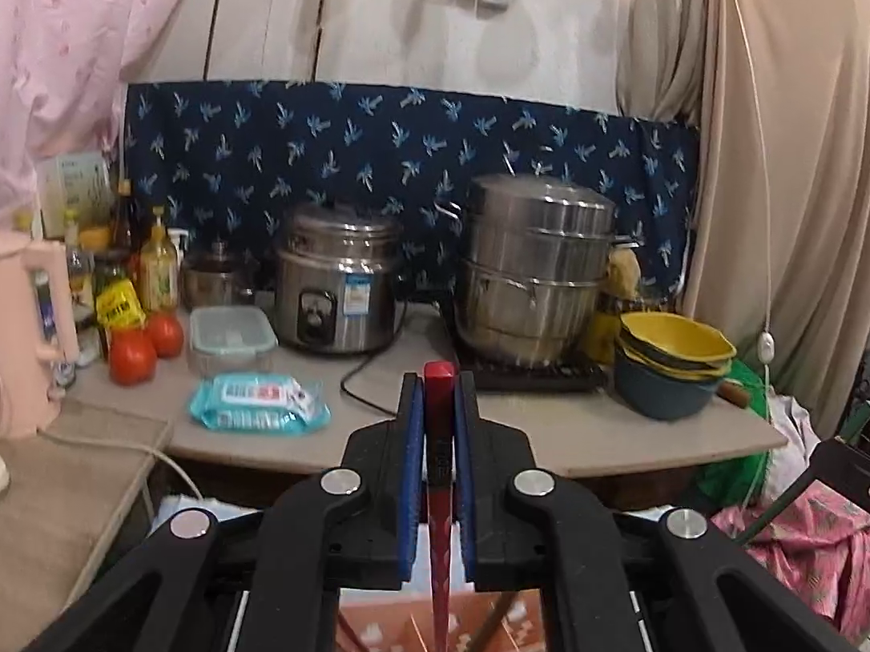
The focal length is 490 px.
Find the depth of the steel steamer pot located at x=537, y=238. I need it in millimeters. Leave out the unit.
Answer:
801
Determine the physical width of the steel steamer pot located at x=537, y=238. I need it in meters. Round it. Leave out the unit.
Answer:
0.26
